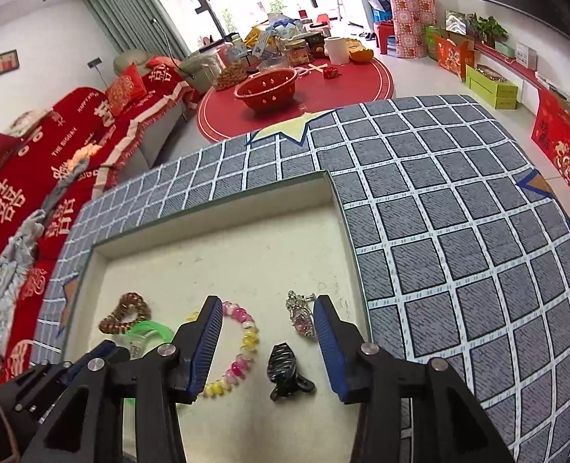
Query: Compare the depth of the black hair clip at [287, 372] and pixel [186, 193]; which is closer to the camera?
Result: The black hair clip at [287, 372].
Query: How long would a straight line from the pink stone at [303, 325] to the worktop at [454, 228] be (centimeters)?
Result: About 13 centimeters.
Query: From the camera, how far is the worktop at [454, 228] (centimeters)?
Result: About 16 centimeters.
Query: Need depth of the pink stone at [303, 325] from the camera. Give it in centimeters.
Result: About 14 centimeters.
